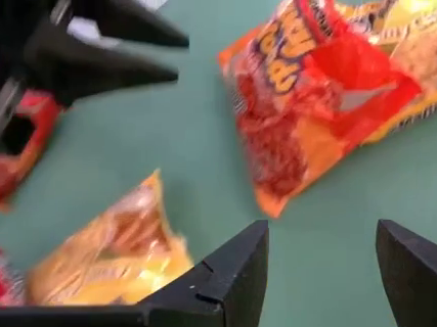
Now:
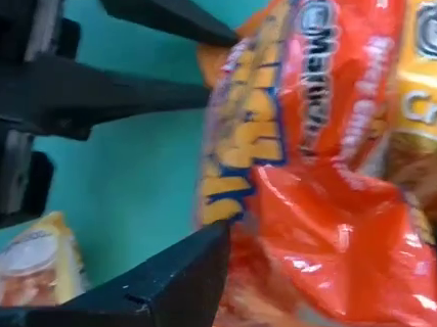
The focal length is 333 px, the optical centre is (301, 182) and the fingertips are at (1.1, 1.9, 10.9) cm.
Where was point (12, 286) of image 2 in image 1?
[124, 221]
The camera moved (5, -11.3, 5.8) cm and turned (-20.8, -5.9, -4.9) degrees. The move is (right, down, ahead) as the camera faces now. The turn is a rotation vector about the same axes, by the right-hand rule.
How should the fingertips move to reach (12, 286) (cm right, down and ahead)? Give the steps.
Same point in image 1: (124, 221)
Lens distortion: small
Corrected for the turn = (124, 221) rotated by (20.8, 5.9, 4.9) degrees = (164, 85)
Shift in y = 85 − 286 = -201 px
Pixels from centre = 85 − 182 = -97 px
Depth = (focal length × move down − pixels from centre × move ahead) / shift = (333 × (-11.3) − (-97) × 5.8) / (-201) = (-3762.9 − (-562.6)) / (-201) = -3200.3 / (-201) = 15.9 cm
Right of the camera ≈ -14.0 cm
Down from the camera ≈ 5.1 cm
Offset = (right, down, depth) − fingertips = (-14.0, 5.1, 15.9) − (1.1, 1.9, 10.9) = (-15.1, 3.2, 5.0) cm
Between the fingers? no
